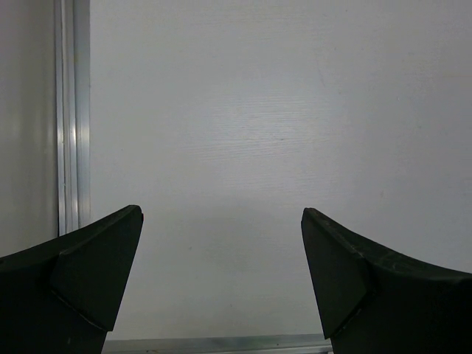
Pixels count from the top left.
claw tip to the aluminium rail located at (x=73, y=111) distance:
16.3 inches.
